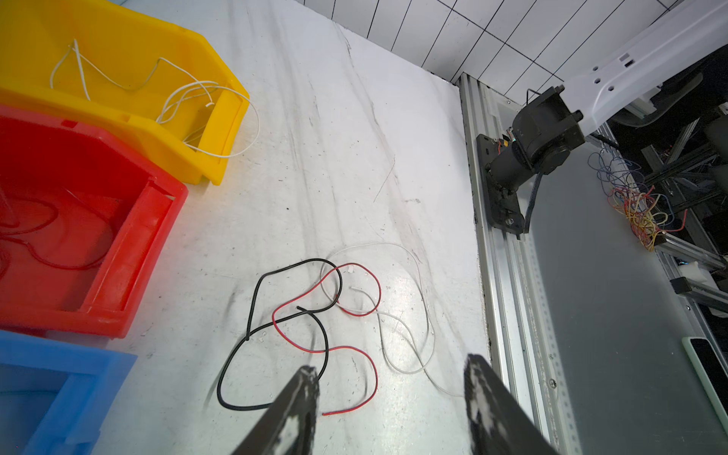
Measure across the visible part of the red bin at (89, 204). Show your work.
Physical span ≈ 12.1 cm
Edges: (77, 331), (95, 127)
Apparent span = √((95 - 77)² + (331 - 127)²) = 205 px
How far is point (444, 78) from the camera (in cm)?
60.7
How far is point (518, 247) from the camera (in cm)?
40.9
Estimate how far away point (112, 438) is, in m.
0.167
